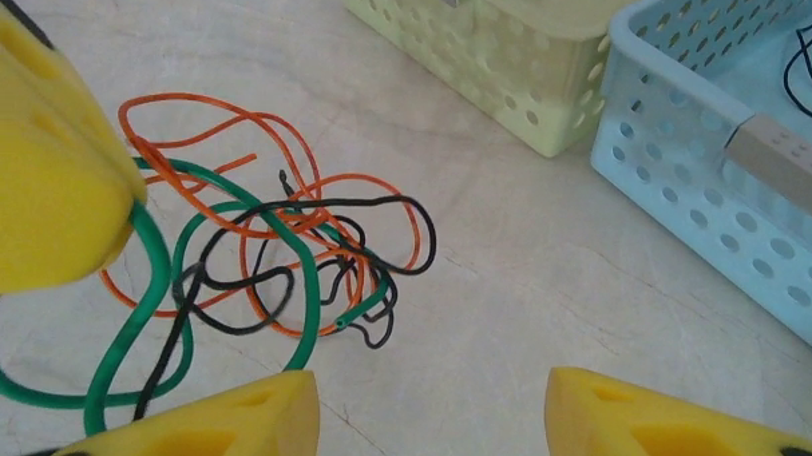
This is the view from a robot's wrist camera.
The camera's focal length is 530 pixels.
(1) Is there more horizontal room between the light blue basket at column 705, row 142 and the left edge of the photo than between it and the right edge?
Solution: yes
(2) If the hand sits mid-frame, which side of it, left or right, has more room to spare because of the light blue basket at column 705, row 142?
Solution: left
